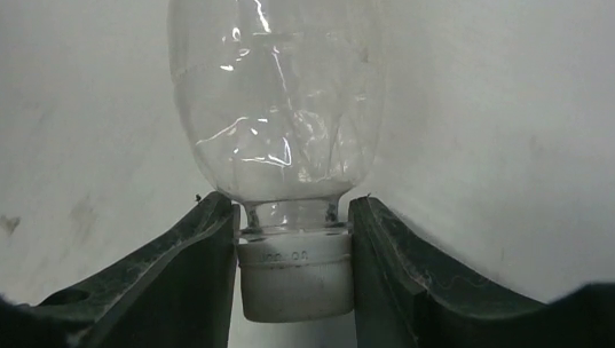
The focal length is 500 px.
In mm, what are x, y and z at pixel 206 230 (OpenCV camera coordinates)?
(-22, 12, 111)

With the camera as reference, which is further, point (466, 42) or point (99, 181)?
point (99, 181)

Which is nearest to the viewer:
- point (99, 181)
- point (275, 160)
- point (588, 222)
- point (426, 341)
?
point (426, 341)

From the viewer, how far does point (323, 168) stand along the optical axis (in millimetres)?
124

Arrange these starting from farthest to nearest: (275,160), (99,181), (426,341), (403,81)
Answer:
(99,181), (403,81), (275,160), (426,341)

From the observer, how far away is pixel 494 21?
0.16 meters

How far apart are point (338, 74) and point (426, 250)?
2.02 inches

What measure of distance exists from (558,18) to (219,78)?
112 millimetres

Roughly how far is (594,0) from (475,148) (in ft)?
0.20

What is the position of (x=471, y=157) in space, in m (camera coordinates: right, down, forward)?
(0.052, -0.005, 0.159)

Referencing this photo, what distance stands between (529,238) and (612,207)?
0.080 ft

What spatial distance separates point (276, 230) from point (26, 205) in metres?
0.14

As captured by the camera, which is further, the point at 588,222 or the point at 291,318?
the point at 588,222

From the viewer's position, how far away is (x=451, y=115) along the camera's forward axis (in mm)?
163

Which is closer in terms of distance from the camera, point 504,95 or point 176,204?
point 504,95

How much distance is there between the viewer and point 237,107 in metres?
0.12

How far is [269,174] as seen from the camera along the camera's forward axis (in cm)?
12.3

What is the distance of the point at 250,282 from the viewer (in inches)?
4.96

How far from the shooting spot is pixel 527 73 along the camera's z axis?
158mm

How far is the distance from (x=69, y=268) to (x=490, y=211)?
0.16 m

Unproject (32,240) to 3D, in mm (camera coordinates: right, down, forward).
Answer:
(-114, 28, 206)

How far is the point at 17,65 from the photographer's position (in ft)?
0.74

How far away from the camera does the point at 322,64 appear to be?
0.13 meters
